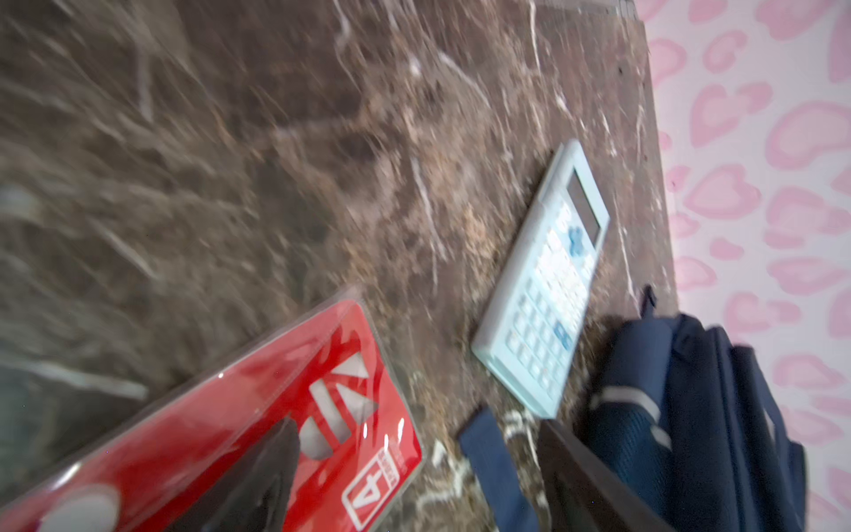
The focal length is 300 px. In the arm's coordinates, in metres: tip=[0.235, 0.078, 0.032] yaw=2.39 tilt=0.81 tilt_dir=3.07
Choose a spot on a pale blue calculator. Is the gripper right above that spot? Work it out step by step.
Pale blue calculator: at (530, 327)
Spot straight below the gripper: (366, 406)
Offset right in the picture ≈ 0.096 m
Offset up in the picture ≈ 0.019 m
Picture right, in the arm's axes = (cos(yaw), sin(yaw)) = (cos(2.39), sin(2.39)) = (-0.731, 0.683)
Picture up, in the arm's axes = (-sin(yaw), cos(yaw)) = (-0.683, -0.731)
Move = offset right * picture right + offset up * picture up = 0.096 * (-0.731, 0.683) + 0.019 * (-0.683, -0.731) = (-0.083, 0.052) m
Goal = tip + move = (0.235, 0.078) + (-0.083, 0.052) = (0.152, 0.130) m
Length of the move = sqrt((-0.083)^2 + 0.052^2) = 0.098 m
Lined up (within 0.02 m)? 0.098 >= 0.02, so no
